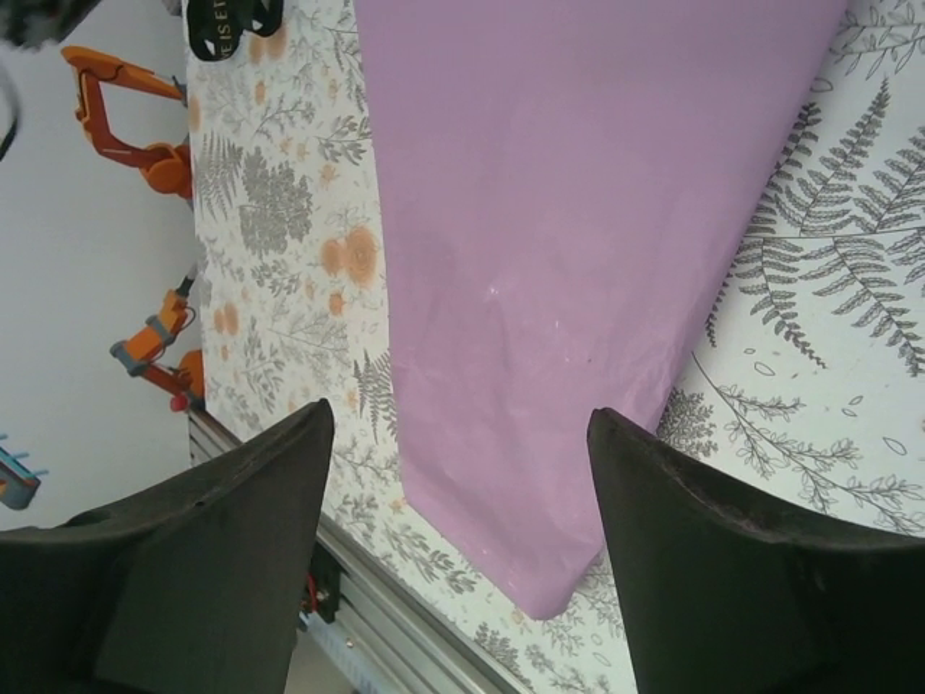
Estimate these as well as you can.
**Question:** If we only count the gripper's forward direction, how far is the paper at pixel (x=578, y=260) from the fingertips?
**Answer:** about 12.4 centimetres

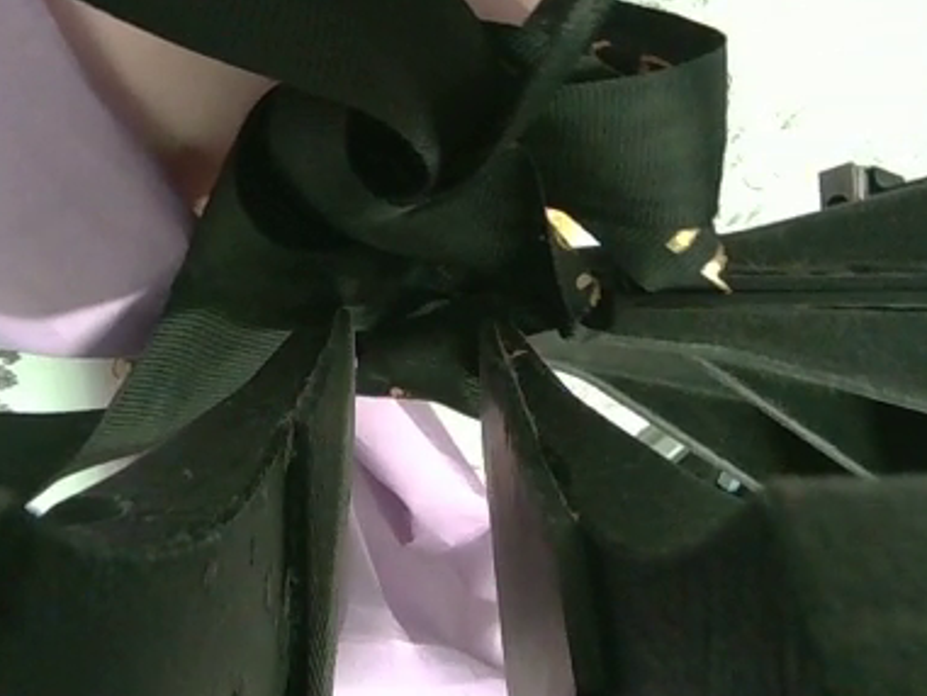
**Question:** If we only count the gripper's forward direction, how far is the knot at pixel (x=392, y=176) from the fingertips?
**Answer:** about 0.5 centimetres

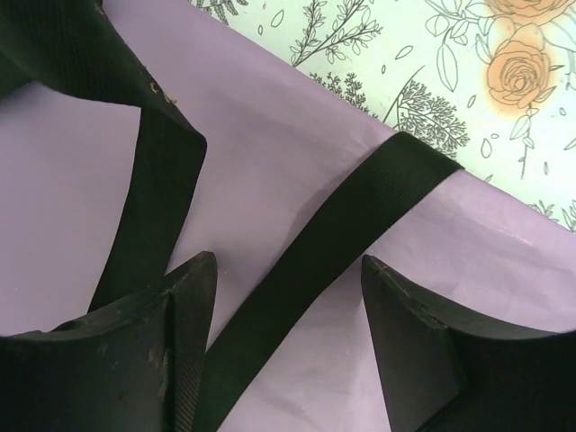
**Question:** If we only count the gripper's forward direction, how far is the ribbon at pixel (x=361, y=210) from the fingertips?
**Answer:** about 1.9 centimetres

